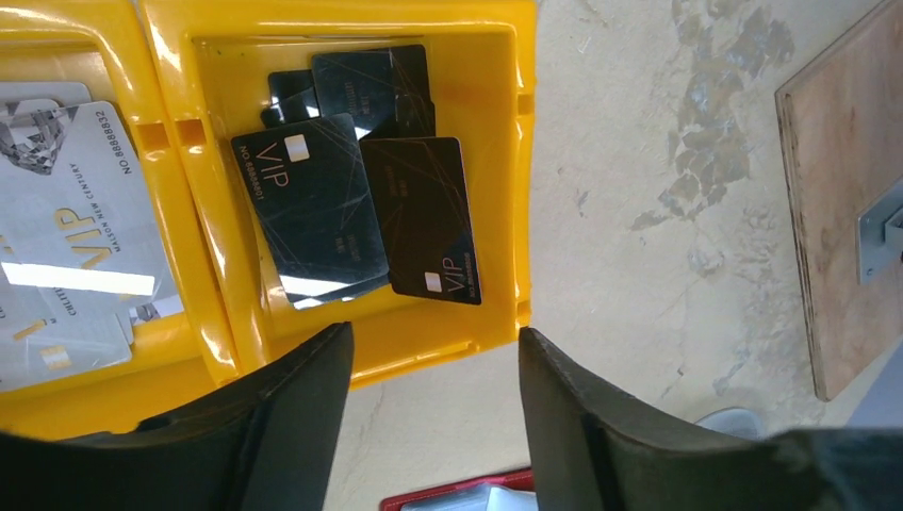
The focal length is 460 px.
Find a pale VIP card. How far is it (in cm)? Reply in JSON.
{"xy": [80, 231], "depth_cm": 18.8}
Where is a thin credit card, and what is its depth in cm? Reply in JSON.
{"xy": [415, 167], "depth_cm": 20.4}
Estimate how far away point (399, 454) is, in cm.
31.9
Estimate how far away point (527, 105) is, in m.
0.170
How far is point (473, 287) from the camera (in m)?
0.222
